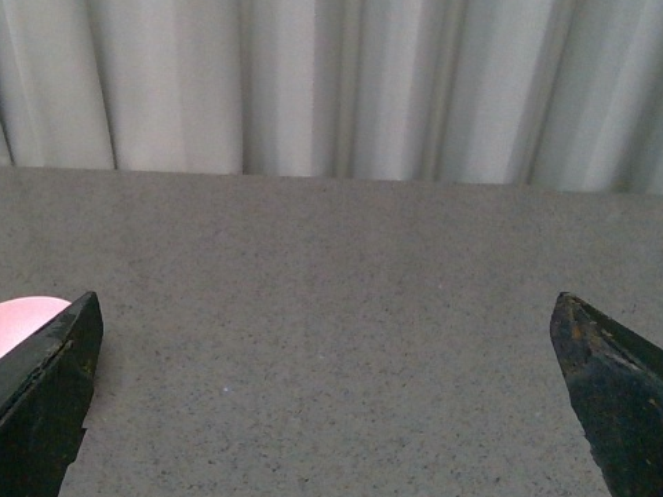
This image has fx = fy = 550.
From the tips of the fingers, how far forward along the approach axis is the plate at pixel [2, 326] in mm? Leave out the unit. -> 255
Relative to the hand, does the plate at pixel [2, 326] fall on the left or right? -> left
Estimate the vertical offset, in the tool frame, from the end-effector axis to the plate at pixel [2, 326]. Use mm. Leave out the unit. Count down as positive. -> 261
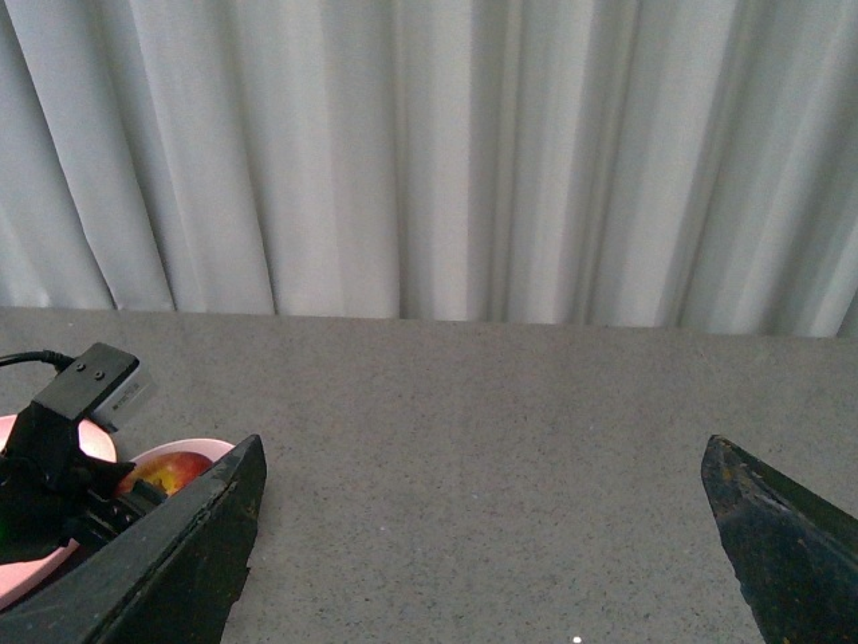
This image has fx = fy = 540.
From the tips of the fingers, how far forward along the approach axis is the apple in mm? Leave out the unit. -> 234
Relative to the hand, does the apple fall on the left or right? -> left
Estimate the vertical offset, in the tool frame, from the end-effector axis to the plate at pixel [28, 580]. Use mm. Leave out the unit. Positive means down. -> 262
